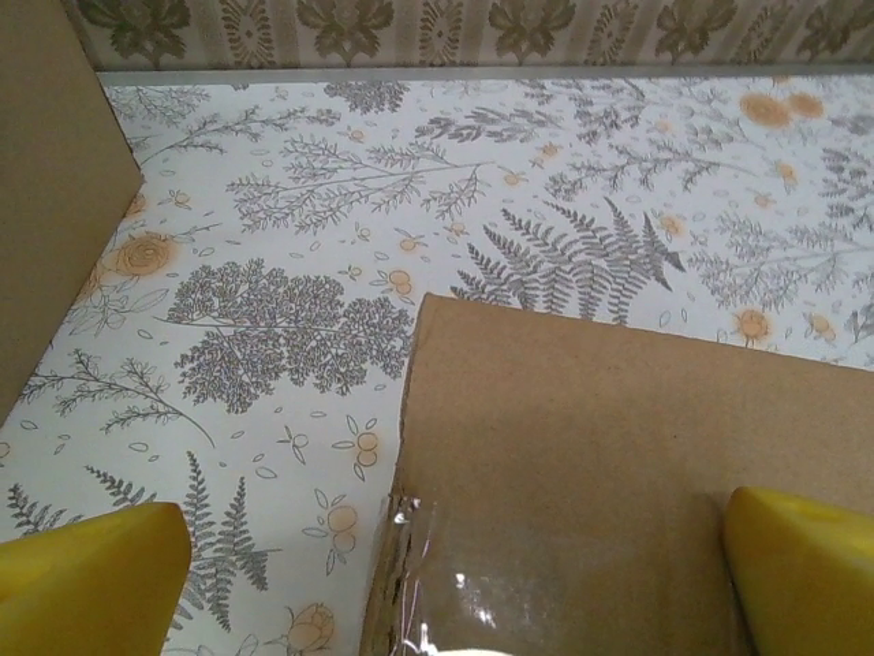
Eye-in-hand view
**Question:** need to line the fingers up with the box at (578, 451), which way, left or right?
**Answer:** Right

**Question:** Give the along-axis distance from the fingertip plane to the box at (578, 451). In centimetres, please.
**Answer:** 1.0 cm

